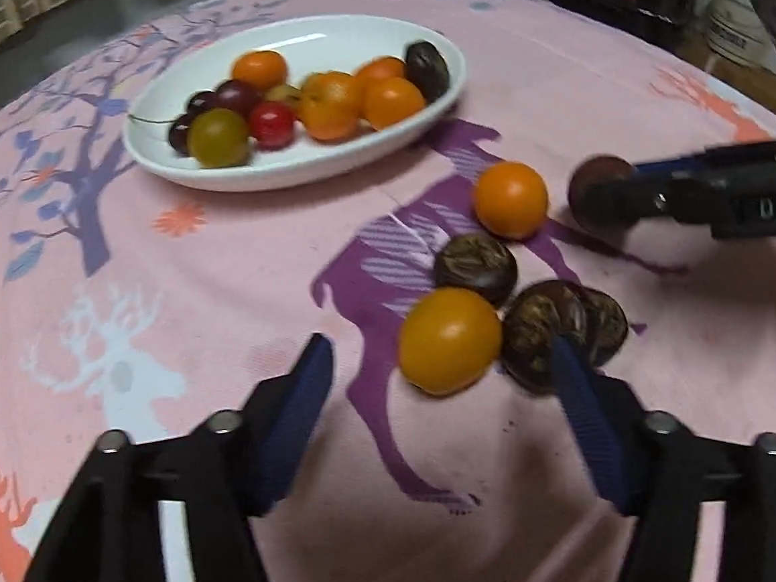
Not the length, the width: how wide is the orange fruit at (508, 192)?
36 mm.
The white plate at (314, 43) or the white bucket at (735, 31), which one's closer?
The white plate.
